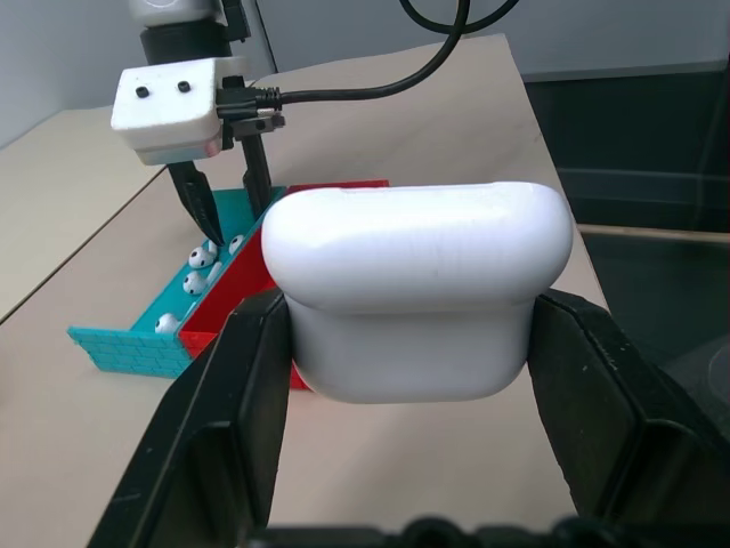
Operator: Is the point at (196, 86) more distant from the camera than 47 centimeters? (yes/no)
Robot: No.
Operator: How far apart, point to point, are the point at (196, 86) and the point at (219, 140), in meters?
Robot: 0.026 meters.
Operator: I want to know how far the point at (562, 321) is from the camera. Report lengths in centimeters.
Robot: 8.1 centimeters.
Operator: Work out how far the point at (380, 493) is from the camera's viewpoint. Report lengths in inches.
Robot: 6.2 inches.
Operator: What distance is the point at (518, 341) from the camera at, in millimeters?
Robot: 88 millimeters.
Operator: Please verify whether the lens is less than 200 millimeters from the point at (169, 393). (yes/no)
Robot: Yes.
